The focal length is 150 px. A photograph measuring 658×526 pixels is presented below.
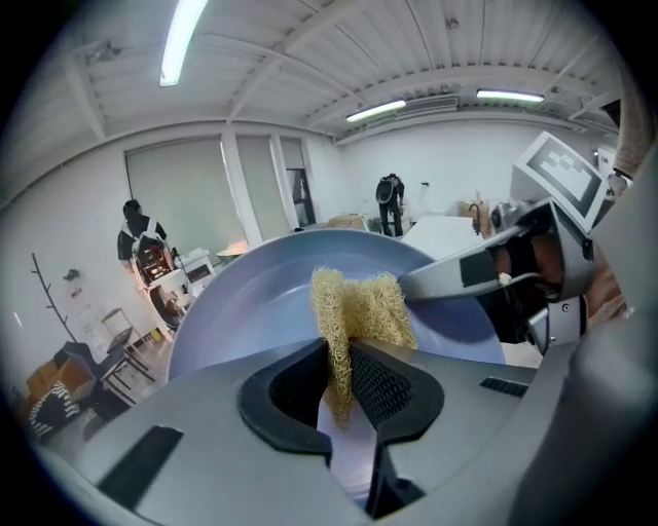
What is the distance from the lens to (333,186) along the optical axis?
13.238 ft

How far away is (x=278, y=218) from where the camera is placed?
3059 mm

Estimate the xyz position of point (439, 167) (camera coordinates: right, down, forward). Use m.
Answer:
(2.483, -2.230, 2.940)

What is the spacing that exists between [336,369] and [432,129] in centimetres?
460.5

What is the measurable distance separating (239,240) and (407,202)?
403.5 cm

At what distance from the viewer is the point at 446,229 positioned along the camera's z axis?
1.511m

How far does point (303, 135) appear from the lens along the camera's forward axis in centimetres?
303.8

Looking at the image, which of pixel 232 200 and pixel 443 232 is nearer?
pixel 443 232

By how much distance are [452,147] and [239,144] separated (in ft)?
14.600

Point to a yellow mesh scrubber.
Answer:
(355, 309)

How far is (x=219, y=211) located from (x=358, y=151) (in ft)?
12.575

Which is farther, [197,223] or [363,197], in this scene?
[363,197]

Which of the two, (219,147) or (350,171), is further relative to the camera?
(350,171)

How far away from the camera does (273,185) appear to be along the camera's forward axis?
288.5 centimetres

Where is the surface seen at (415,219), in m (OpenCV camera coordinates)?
(2.174, -1.142, 3.813)

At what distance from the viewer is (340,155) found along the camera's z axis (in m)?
4.113

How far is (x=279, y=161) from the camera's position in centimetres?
276.7

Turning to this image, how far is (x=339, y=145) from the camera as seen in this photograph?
3.964 metres
